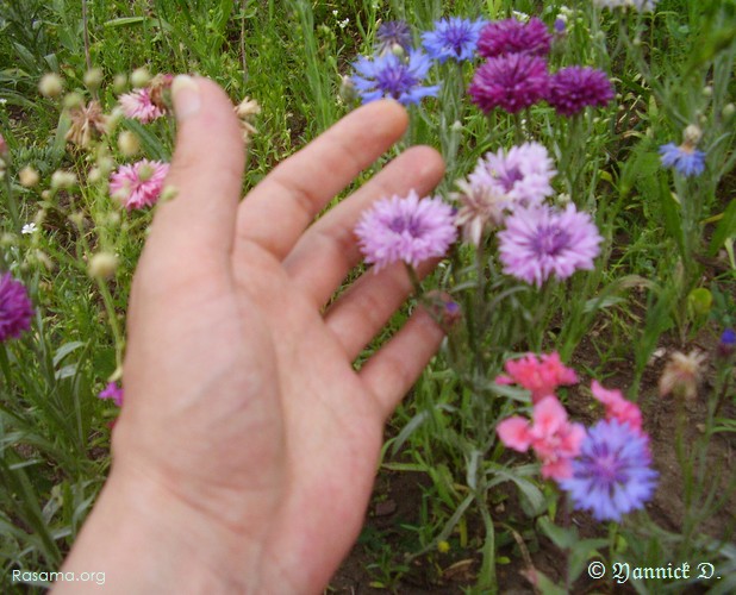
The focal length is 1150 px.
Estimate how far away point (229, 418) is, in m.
0.445
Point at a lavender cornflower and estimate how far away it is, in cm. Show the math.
Pixel: (548, 243)
Edge pixels: (499, 249), (600, 237)
Apparent size = sqrt((600 - 499)^2 + (249 - 237)^2) = 102 px
Physical size ≈ 4.2 cm
Distance from the camera = focal length * physical size / apparent size = 1150 * 4.2 / 102 = 47.4 cm
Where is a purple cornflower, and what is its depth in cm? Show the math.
Pixel: (611, 471)
Edge pixels: (597, 519), (625, 424)
Apparent size = sqrt((625 - 597)^2 + (519 - 424)^2) = 99 px
Physical size ≈ 3.7 cm
Distance from the camera = focal length * physical size / apparent size = 1150 * 3.7 / 99 = 43.0 cm
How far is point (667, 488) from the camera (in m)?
0.538
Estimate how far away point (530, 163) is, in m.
0.496
